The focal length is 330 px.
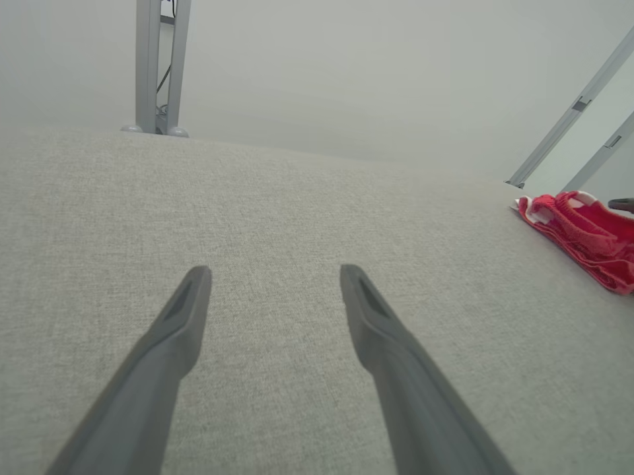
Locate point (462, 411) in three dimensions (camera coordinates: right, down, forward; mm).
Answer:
(26, 31, 61)

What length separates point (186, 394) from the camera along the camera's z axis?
12.3 centimetres

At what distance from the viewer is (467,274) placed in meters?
0.261

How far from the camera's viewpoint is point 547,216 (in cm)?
39.5

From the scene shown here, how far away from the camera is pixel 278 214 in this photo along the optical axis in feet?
0.772

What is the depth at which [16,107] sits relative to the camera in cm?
42.6

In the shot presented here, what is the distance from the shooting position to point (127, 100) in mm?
488

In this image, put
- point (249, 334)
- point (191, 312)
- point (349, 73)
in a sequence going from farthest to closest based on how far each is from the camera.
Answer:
point (349, 73) → point (249, 334) → point (191, 312)

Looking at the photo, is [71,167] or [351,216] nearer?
[71,167]

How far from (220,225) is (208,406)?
110 millimetres

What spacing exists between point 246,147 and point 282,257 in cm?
17.5

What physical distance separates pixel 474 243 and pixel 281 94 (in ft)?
1.436

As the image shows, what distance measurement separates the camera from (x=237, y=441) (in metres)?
0.119

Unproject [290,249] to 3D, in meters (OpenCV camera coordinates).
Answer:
(-0.017, 0.008, 0.209)

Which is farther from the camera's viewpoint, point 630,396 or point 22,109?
point 22,109

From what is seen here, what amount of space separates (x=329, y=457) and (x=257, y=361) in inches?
1.81

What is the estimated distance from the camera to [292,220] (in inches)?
9.28

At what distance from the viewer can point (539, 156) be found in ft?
3.108

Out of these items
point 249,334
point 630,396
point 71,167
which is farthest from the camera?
point 630,396

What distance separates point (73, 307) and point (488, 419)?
7.87 inches

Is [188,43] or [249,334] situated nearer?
[249,334]

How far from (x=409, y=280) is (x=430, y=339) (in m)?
0.045

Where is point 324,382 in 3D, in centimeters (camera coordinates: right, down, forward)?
(0.3, 6.5, 15.0)
